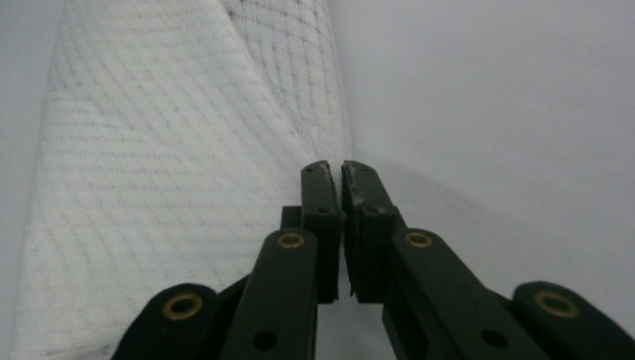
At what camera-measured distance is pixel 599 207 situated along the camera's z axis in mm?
104

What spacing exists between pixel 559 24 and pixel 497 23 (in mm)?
23

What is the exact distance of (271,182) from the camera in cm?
11.1

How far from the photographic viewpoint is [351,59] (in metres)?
0.144

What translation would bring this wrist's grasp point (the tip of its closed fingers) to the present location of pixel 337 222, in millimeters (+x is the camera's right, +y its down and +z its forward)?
(-4, 3, -37)

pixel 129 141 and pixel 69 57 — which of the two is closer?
pixel 129 141

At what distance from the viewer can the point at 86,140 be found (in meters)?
0.134

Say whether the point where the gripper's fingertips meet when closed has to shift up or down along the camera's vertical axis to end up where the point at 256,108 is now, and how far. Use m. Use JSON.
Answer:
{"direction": "up", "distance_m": 0.033}

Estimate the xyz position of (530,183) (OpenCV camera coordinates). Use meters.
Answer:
(0.073, 0.001, 0.110)

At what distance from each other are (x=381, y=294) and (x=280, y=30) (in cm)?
10.9

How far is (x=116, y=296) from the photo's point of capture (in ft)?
0.319

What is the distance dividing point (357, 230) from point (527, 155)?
79 mm

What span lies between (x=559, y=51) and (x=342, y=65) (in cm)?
8.6

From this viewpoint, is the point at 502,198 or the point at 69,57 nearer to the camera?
the point at 502,198

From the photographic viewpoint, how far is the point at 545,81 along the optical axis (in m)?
0.124

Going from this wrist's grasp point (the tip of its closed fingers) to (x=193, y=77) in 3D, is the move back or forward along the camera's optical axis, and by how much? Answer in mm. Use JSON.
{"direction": "forward", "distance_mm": 30}

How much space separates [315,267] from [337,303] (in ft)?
0.166

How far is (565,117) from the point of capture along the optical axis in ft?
0.384

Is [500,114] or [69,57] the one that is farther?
[69,57]

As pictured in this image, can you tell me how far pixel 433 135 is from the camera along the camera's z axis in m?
0.124

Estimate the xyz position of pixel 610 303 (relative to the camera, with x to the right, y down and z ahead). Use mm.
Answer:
(85, 36, 94)

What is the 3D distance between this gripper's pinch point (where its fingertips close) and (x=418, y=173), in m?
0.030

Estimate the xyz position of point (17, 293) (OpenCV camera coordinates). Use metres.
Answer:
(-0.101, 0.038, 0.109)

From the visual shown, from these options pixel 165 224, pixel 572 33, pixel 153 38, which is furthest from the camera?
pixel 153 38

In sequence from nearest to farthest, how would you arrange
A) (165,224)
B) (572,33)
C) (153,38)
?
(165,224) → (572,33) → (153,38)

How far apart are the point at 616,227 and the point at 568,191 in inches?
0.63

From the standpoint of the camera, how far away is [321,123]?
4.47 inches
